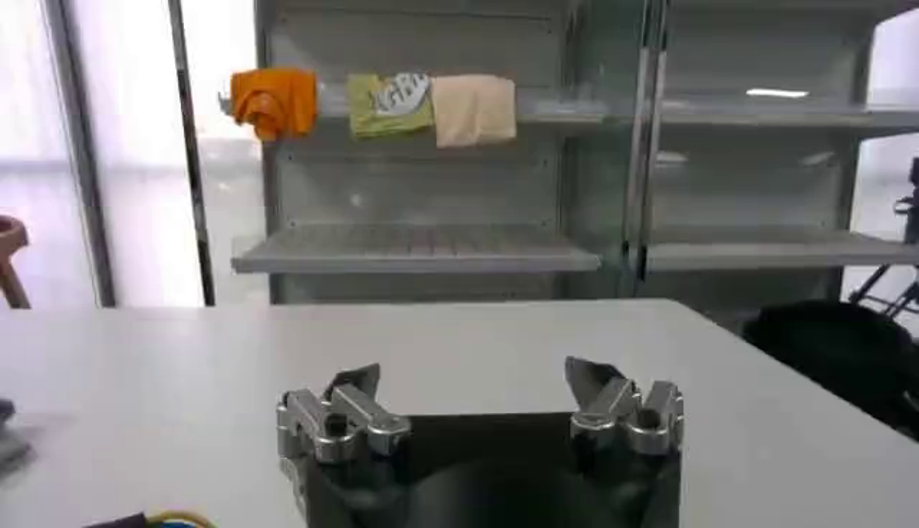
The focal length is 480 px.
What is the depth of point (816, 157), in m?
1.575
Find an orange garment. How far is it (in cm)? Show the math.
Pixel: (276, 101)
Edges: (229, 104), (316, 104)
Span in pixels = 316 − 229 = 87 px
True span ≈ 19.4 cm
Depth = focal length × true span ÷ span in pixels = 480 × 19.4 ÷ 87 = 107.0 cm
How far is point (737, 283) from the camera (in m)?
1.623
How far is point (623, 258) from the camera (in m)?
1.110
